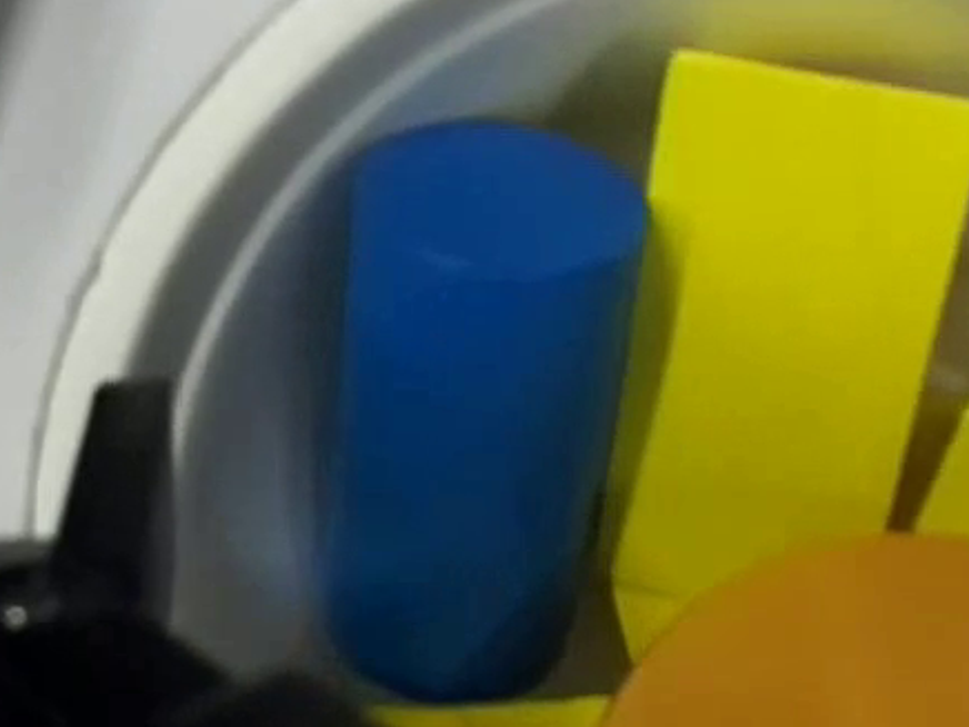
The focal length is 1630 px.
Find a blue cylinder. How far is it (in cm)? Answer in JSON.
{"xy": [476, 425], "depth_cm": 16.2}
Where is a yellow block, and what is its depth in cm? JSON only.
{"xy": [801, 314], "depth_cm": 16.6}
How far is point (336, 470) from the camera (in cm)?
17.6
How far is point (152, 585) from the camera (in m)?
0.132
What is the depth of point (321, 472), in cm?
19.2
